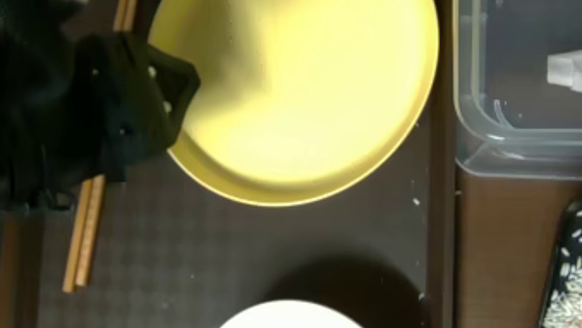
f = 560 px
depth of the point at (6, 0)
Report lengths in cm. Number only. 18.2
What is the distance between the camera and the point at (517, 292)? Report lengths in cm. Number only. 30.3
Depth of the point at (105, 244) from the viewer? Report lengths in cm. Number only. 38.0
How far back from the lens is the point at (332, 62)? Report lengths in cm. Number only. 34.6
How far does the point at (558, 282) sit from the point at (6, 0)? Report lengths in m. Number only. 0.286
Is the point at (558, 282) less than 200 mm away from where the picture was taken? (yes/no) no
